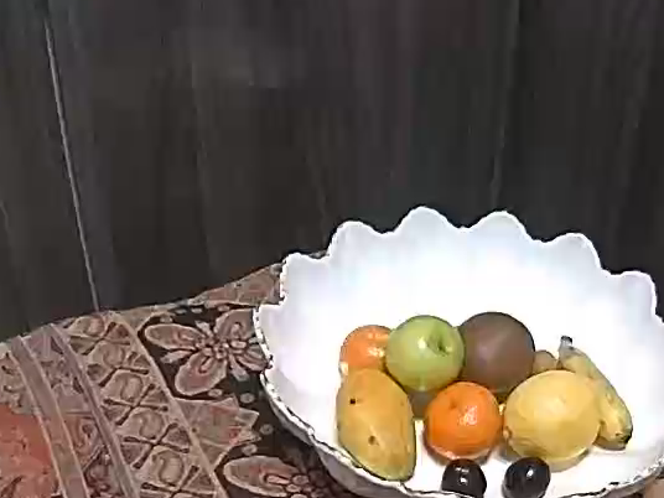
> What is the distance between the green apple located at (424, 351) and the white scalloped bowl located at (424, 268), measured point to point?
12.9 cm
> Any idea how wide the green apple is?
4.8 cm
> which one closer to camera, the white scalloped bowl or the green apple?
the green apple
